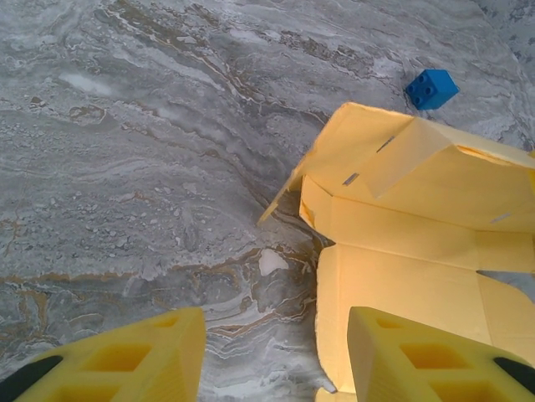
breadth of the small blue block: 5.2 cm
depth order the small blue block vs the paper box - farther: the small blue block
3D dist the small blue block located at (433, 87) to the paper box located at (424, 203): 17.1 cm
